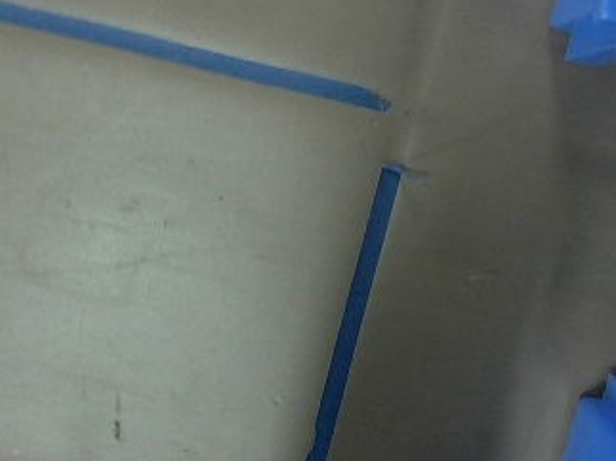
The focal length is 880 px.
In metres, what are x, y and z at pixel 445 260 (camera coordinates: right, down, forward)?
(0.067, 0.015, 0.432)

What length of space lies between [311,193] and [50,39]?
14.6 cm

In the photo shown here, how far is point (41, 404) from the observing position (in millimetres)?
453

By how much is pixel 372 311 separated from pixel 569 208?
0.108 metres

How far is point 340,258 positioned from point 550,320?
108 millimetres

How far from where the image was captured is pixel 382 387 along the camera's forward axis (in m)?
0.443

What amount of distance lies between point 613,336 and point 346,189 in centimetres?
15.0

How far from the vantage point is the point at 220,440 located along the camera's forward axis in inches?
17.76

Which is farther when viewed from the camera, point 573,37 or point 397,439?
point 397,439

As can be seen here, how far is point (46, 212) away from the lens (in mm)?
438

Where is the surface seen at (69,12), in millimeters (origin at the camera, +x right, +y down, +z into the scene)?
(-114, -105, 424)

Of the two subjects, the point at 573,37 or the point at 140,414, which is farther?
the point at 140,414

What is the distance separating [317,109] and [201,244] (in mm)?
88

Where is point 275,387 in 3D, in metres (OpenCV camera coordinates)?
(-0.016, 0.079, 0.445)

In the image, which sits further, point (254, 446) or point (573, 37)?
point (254, 446)

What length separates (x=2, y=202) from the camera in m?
0.439

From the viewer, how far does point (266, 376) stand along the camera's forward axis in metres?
0.445

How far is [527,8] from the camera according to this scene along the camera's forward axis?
413 mm

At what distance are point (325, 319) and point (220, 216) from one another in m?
0.073

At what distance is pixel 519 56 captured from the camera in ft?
1.364

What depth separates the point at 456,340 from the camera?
43.7cm
